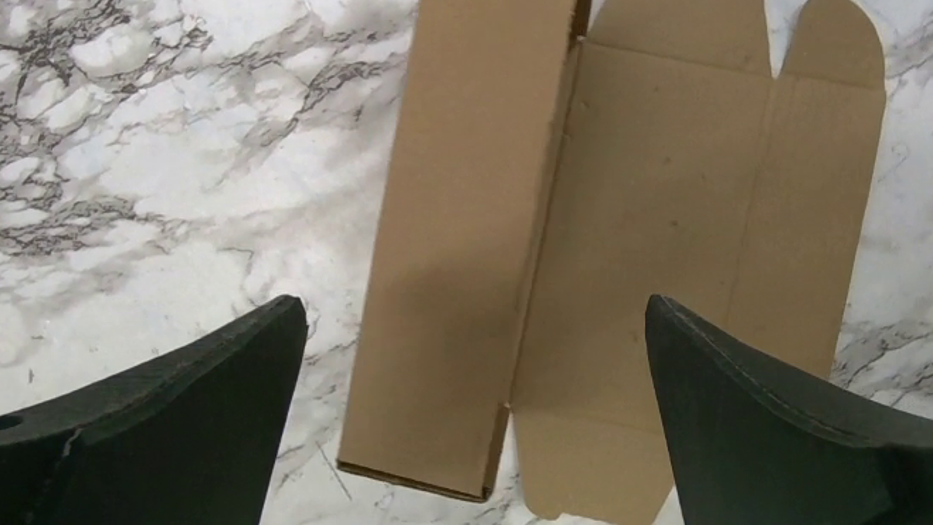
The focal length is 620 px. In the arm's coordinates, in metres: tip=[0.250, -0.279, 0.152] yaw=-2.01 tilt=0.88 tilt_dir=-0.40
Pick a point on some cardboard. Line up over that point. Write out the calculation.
Cardboard: at (620, 170)
Spot straight below the gripper: (485, 293)
Offset right in the image ≈ 0.056 m
Offset up in the image ≈ 0.048 m
Image right, in the arm's axes = (cos(yaw), sin(yaw)) = (cos(-2.01), sin(-2.01)) = (-0.425, -0.905)
Image up, in the arm's axes = (-sin(yaw), cos(yaw)) = (0.905, -0.425)
Move = offset right * image right + offset up * image up = 0.056 * (-0.425, -0.905) + 0.048 * (0.905, -0.425) = (0.020, -0.071) m
New position = tip + move = (0.250, -0.279) + (0.020, -0.071) = (0.270, -0.350) m
Distance to move = sqrt(0.020^2 + (-0.071)^2) = 0.074 m
Lined up to begin with (within 0.02 m)? 0.074 >= 0.02, so no
